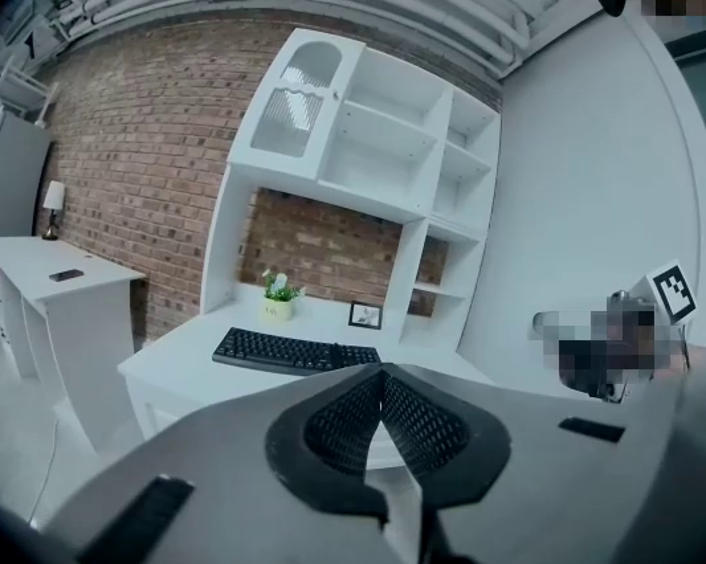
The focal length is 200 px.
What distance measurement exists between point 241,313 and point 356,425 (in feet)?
2.55

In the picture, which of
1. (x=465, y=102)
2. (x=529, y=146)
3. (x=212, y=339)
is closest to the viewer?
(x=212, y=339)

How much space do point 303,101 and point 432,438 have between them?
0.83m

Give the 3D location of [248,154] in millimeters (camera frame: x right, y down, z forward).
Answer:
(-341, -393, 529)

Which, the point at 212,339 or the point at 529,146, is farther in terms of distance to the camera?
the point at 529,146

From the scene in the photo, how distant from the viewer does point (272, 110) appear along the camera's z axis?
0.51 m

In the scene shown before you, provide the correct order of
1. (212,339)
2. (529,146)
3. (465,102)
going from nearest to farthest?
(212,339) → (465,102) → (529,146)

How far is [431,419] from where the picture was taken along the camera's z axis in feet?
0.22

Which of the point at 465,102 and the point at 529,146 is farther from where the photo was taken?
the point at 529,146

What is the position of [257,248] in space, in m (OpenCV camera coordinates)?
(-0.447, -0.151, 0.892)

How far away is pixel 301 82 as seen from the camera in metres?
0.49

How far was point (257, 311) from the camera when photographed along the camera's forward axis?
2.584 feet

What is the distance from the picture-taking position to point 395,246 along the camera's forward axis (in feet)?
3.22

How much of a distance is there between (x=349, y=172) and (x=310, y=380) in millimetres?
901

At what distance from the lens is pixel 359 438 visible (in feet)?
0.28

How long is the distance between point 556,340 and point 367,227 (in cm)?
100.4

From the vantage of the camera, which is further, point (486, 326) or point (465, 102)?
point (486, 326)

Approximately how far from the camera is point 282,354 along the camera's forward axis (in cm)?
51.6

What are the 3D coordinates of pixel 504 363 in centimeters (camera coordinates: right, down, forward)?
(74.4, 43.2, 81.4)

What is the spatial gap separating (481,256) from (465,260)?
75 millimetres

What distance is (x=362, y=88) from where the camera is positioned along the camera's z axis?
71.8cm

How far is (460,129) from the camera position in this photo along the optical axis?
79.1 cm

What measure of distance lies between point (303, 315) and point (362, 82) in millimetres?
1127
